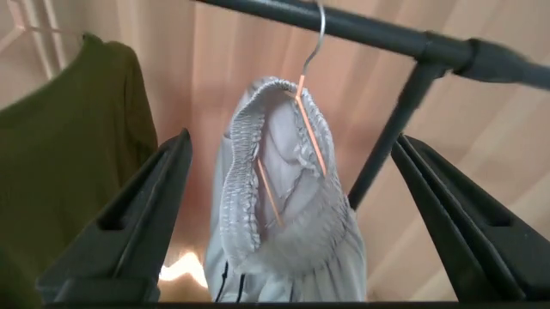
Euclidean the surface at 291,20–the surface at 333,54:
0.386 m
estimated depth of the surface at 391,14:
0.559 m
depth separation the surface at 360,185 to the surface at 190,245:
0.813 m
